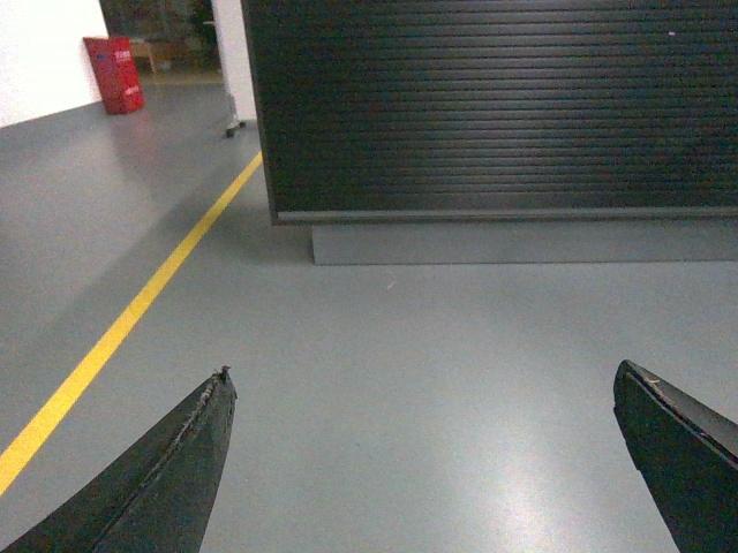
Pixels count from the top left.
the surface at [165, 480] range from camera: 73 mm
straight-line distance the surface at [514, 440] to the surface at [77, 395]: 814 mm
the surface at [119, 476] depth estimate: 71 mm
